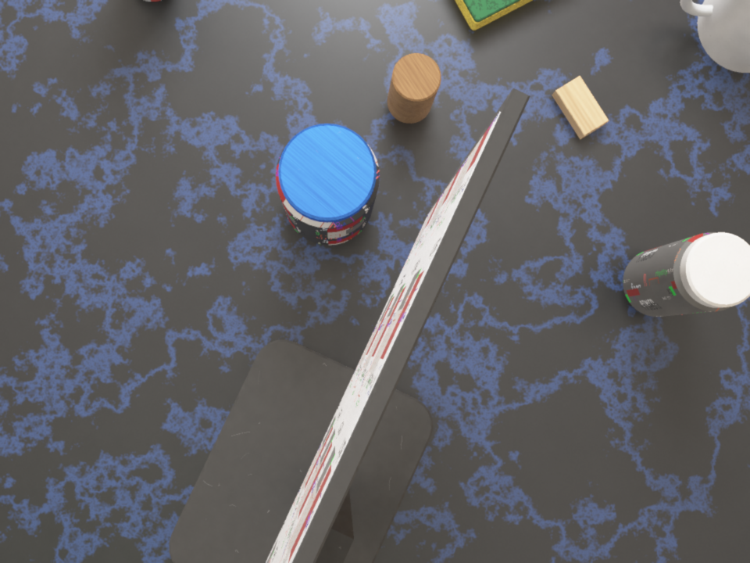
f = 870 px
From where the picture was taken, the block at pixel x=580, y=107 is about 78.8 cm away.
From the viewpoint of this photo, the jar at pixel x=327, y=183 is 64.9 cm away.
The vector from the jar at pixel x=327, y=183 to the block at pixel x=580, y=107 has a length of 27.5 cm.
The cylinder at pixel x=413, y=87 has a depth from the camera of 72.3 cm.
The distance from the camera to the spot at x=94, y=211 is 77.7 cm.
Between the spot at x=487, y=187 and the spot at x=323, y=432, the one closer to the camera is the spot at x=487, y=187.
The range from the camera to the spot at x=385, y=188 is 79.0 cm.
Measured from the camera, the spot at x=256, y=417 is 76.0 cm away.
